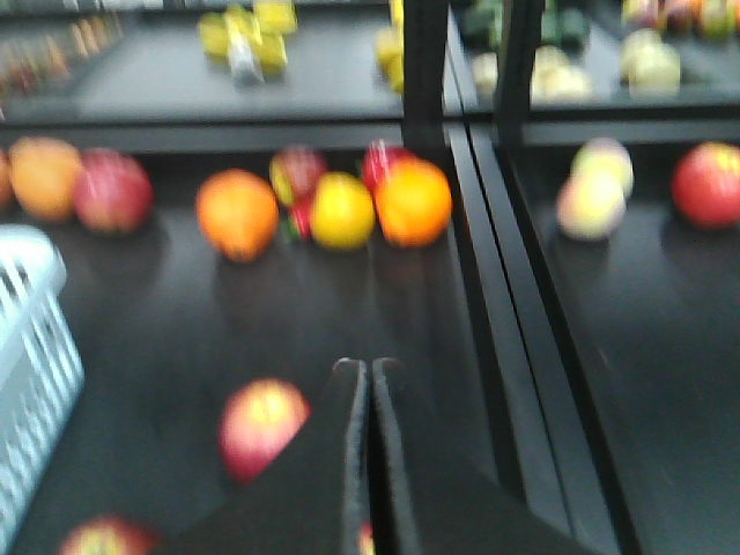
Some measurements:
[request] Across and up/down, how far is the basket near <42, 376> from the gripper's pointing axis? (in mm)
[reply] left: 263 mm; down: 185 mm
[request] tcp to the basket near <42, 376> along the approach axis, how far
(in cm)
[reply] 30.2 cm
